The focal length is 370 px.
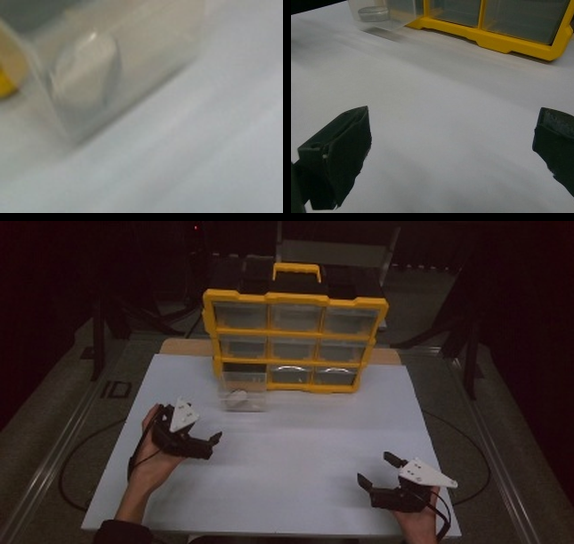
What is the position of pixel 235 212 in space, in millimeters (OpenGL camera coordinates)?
(50, -57, -204)

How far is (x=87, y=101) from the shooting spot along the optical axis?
0.217 meters

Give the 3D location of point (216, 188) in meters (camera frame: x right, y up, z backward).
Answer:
(0.042, -0.046, -0.215)

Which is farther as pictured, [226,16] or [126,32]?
[226,16]

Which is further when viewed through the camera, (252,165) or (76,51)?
(252,165)

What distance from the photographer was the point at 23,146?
0.246 metres

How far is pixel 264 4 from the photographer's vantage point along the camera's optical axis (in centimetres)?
31.4

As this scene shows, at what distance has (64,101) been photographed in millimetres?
203

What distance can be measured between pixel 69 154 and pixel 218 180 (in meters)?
0.093

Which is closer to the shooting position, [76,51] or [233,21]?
[76,51]

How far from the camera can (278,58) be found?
27.5cm

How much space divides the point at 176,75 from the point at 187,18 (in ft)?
0.158

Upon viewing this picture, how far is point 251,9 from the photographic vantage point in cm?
31.2

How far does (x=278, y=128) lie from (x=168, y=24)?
0.092 meters

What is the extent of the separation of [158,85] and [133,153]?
0.058 metres

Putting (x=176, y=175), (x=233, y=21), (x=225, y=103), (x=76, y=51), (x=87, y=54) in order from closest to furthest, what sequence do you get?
1. (x=76, y=51)
2. (x=87, y=54)
3. (x=176, y=175)
4. (x=225, y=103)
5. (x=233, y=21)

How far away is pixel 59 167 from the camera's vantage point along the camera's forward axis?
233 mm

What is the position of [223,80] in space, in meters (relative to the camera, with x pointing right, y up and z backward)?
(0.055, 0.017, -0.266)

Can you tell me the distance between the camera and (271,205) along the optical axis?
20.5 cm

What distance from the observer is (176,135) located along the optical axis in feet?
0.788

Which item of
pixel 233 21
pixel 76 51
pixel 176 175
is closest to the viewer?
pixel 76 51

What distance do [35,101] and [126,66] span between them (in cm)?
6.1

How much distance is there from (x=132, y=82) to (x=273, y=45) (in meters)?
0.112
